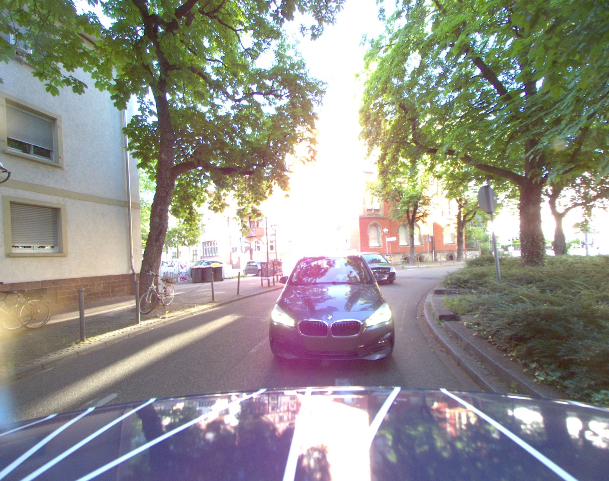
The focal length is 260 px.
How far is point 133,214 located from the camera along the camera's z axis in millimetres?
11517

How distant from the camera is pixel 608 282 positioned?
3.70 m

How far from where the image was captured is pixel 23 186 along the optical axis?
828 centimetres

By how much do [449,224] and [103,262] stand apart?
33394 mm

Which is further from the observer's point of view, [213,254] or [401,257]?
[213,254]

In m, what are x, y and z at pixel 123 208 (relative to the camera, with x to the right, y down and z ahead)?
(-7.48, -1.30, 11.11)

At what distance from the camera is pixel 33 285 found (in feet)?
27.0

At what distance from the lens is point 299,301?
12.9 ft

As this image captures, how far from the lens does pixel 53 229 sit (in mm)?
9000

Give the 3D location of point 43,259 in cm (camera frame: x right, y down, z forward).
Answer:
(-829, 64, 849)

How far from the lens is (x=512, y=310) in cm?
322

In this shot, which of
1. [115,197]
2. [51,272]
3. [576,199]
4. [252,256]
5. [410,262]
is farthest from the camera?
[252,256]

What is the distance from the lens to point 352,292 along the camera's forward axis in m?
4.20

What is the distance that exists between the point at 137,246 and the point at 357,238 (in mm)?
19936

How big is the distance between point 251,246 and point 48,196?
35236mm

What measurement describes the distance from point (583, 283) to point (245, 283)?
1481cm

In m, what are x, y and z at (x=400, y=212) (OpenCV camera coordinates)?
(9.25, -2.66, 24.90)

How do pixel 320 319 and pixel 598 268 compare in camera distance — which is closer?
pixel 320 319

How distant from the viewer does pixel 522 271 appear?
31.4 ft

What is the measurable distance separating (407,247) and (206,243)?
33.9m

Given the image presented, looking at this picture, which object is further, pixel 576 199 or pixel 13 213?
pixel 576 199

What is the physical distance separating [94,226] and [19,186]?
2.27 metres

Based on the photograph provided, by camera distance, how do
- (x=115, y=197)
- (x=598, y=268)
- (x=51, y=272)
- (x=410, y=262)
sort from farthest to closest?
(x=410, y=262)
(x=115, y=197)
(x=51, y=272)
(x=598, y=268)
